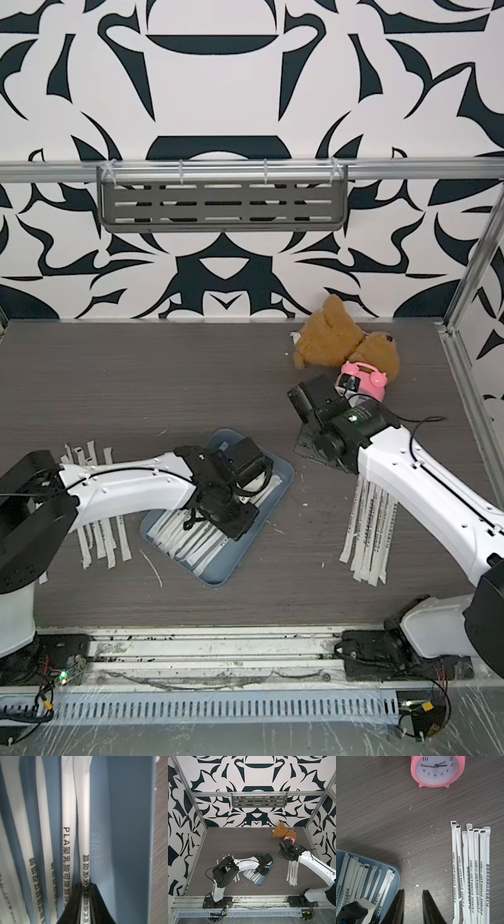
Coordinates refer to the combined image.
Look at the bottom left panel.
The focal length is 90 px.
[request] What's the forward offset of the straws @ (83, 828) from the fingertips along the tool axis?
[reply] 1.1 centimeters.
